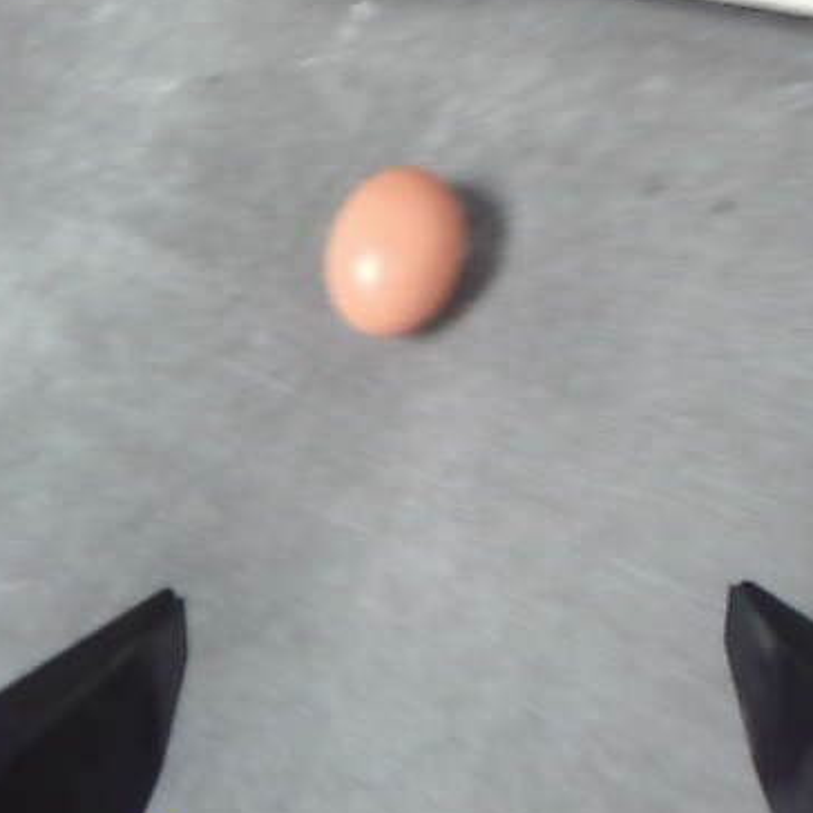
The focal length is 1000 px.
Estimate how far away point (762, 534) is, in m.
0.291
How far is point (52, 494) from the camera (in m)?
0.372
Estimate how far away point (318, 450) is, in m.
0.345
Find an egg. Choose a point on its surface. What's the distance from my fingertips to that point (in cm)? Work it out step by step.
Where the fingertips would meet: at (463, 618), depth ≈ 12.3 cm
Egg: at (396, 251), depth ≈ 31.8 cm
Ahead = object depth - fingertip depth = 31.8 - 12.3 = 19.5 cm
Right of the fingertips ≈ -2.0 cm
Down from the fingertips ≈ -6.9 cm
Total distance = √(ahead² + right² + down²) = √(19.5² + (-2.0)² + (-6.9)²) = 20.8 cm
